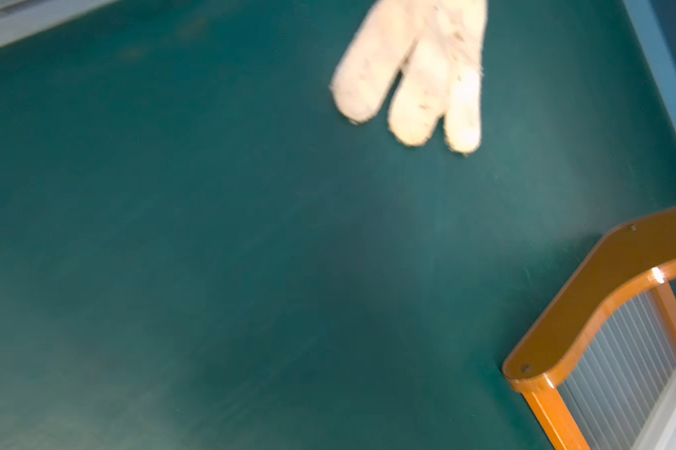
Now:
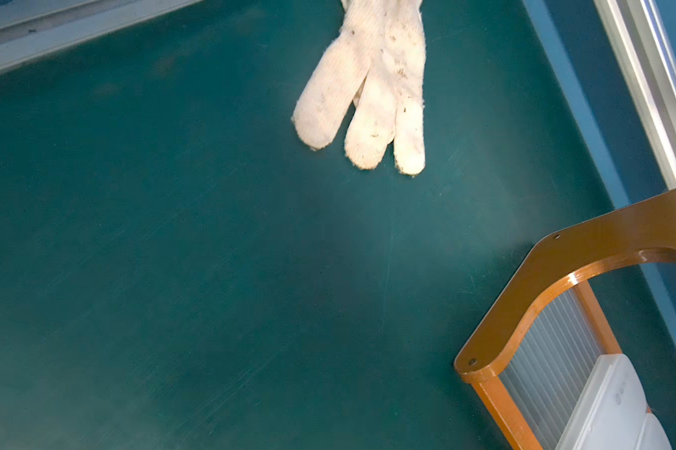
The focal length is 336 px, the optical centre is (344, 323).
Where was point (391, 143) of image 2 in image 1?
[442, 116]
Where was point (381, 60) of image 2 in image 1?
[435, 20]
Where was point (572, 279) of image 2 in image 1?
[657, 276]
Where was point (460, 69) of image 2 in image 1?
[525, 31]
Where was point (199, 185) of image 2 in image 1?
[226, 160]
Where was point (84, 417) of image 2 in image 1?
[97, 407]
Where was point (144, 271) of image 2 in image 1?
[165, 253]
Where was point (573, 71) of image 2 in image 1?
[662, 32]
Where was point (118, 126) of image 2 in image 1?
[142, 93]
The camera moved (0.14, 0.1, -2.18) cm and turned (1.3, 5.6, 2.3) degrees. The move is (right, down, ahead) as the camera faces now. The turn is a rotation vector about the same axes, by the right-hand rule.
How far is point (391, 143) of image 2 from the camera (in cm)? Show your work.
Match in image 1: (442, 116)
Lens distortion: small, but non-square pixels can throw off triangulation
Depth ≈ 25.5 cm
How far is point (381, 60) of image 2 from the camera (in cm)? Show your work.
Match in image 1: (435, 20)
Lens distortion: small, but non-square pixels can throw off triangulation
Depth ≈ 24.3 cm
